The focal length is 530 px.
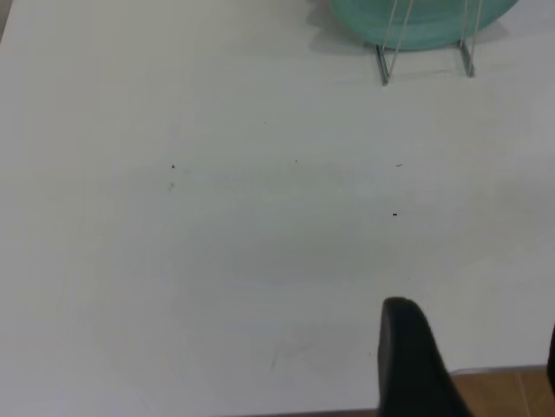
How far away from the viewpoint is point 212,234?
475 mm

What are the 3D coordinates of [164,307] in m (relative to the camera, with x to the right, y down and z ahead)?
(-0.100, 0.078, 0.449)

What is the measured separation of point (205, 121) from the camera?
53.3 centimetres

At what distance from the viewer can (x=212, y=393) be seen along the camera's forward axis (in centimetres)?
41.6

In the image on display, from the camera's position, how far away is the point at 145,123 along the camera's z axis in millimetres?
537

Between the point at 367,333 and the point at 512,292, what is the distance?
0.122 metres

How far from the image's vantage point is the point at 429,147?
19.59 inches

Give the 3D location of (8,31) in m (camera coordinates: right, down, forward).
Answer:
(-0.315, -0.210, 0.613)

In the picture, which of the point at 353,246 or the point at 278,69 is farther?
the point at 278,69

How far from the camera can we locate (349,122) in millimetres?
518

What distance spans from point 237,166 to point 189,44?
16.8 centimetres

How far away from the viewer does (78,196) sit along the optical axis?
0.504 metres

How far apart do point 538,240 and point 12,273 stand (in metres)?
0.454

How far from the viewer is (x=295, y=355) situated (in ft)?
1.389

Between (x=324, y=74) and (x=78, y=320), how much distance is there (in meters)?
0.331

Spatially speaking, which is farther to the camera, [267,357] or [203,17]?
[203,17]

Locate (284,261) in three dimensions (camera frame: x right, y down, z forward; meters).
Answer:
(0.001, 0.040, 0.459)

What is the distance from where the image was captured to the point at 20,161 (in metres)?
0.529

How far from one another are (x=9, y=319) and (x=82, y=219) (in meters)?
0.104

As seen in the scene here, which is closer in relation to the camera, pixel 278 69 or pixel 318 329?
pixel 318 329

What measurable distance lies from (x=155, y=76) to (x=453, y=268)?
35.6cm
